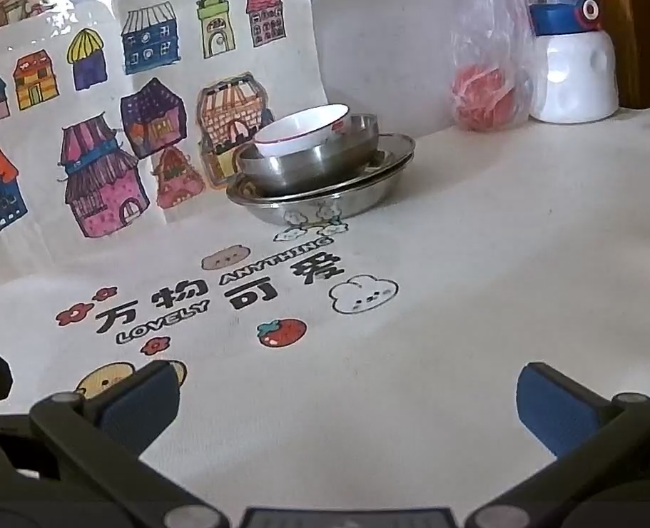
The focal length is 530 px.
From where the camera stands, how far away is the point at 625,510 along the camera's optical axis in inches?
2.07

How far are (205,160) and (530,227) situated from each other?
0.316 meters

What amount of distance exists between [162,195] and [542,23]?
434 millimetres

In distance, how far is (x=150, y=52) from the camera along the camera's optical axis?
452mm

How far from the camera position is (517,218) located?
1.163 ft

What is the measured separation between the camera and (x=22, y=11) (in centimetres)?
38.7

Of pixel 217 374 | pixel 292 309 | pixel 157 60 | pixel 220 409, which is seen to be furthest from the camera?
pixel 157 60

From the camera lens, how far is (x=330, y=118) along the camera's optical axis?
1.530ft

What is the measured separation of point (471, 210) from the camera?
38.6 cm

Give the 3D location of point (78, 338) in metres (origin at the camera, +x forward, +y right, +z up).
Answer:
(0.339, -0.172, -0.053)

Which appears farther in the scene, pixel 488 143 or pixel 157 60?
pixel 488 143

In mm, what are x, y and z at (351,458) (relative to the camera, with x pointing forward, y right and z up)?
(203, 10, -78)

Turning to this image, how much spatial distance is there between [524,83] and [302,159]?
0.275 metres

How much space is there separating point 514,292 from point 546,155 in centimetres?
23.7

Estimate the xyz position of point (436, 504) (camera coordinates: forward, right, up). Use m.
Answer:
(0.172, 0.039, -0.086)

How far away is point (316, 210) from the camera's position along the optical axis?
0.416m

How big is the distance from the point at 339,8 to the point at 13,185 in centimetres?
37.6

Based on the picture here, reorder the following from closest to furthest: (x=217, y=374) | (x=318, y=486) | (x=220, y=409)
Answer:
(x=318, y=486) < (x=220, y=409) < (x=217, y=374)

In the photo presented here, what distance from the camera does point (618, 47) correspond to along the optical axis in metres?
0.530

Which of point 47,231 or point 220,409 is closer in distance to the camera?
point 220,409

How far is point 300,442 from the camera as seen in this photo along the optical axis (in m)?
0.218

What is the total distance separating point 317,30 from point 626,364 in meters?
0.445

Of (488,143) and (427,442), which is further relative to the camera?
(488,143)
